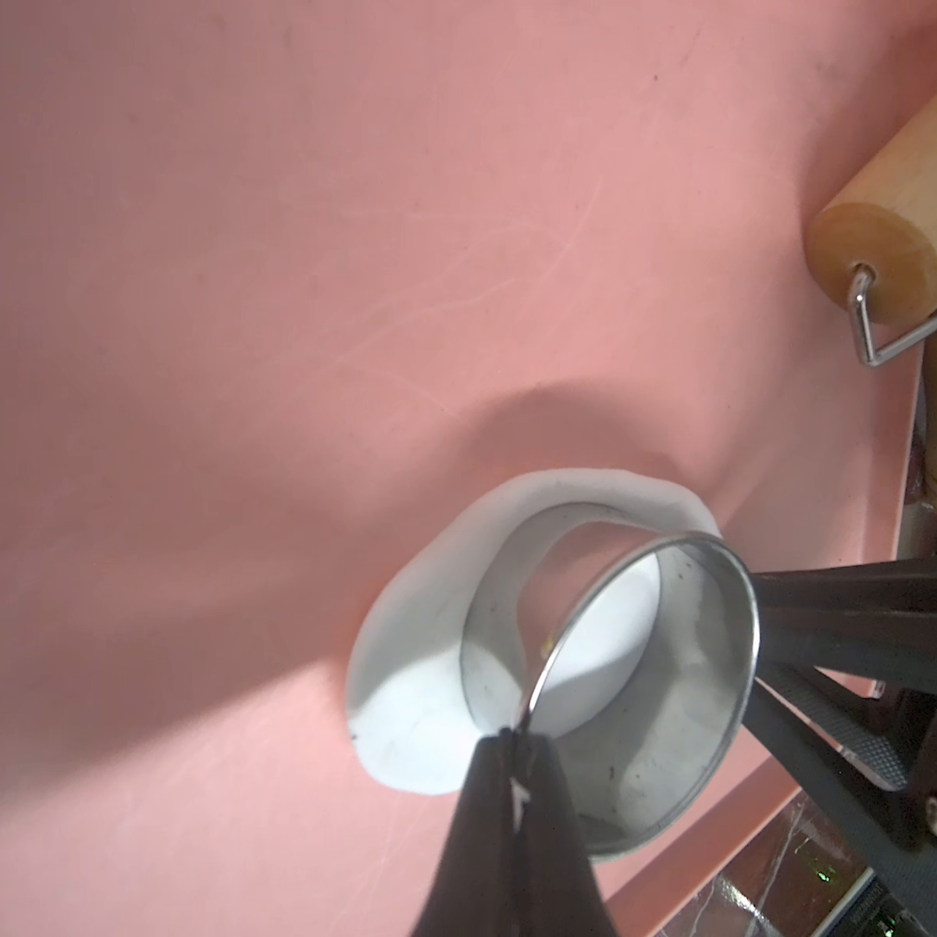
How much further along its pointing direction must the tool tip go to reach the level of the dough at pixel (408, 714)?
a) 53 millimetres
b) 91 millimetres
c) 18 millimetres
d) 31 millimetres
c) 18 millimetres
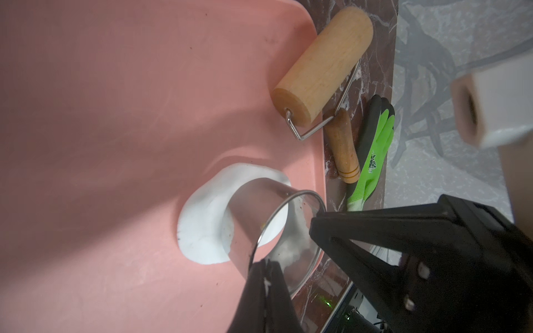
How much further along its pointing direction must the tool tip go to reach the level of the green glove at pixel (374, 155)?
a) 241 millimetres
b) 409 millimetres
a) 241 millimetres
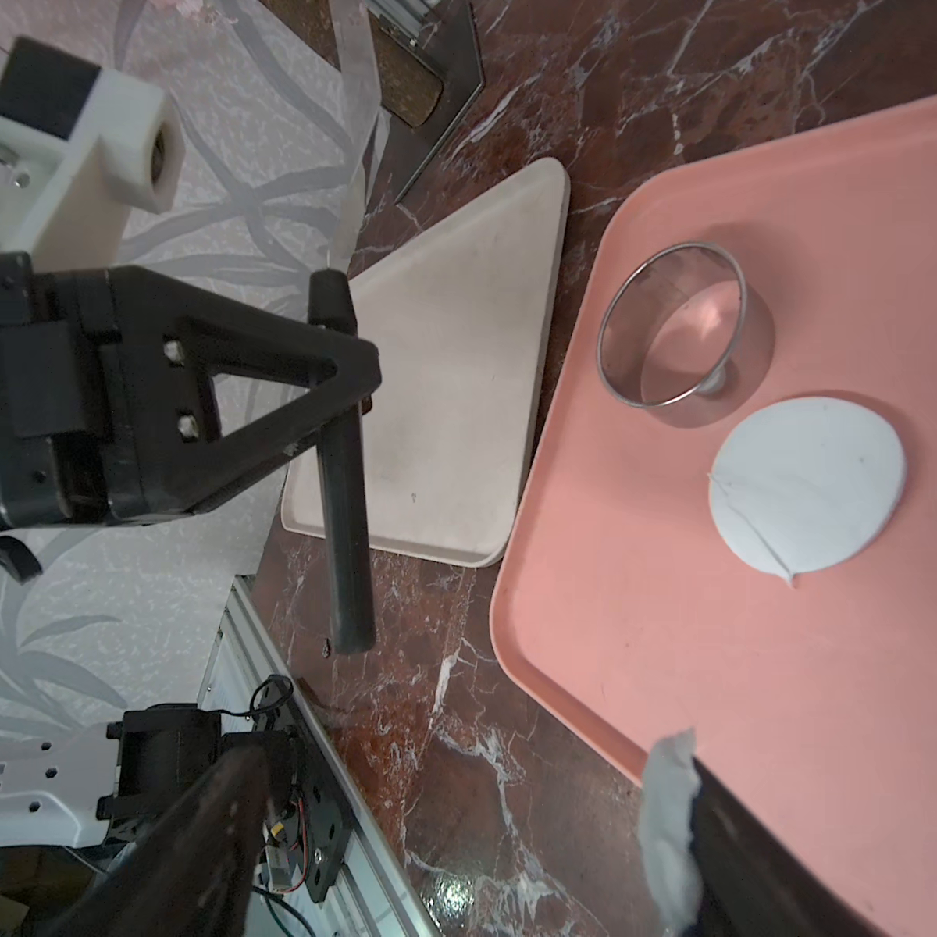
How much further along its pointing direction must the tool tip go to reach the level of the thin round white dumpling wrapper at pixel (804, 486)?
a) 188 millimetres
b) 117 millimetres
b) 117 millimetres
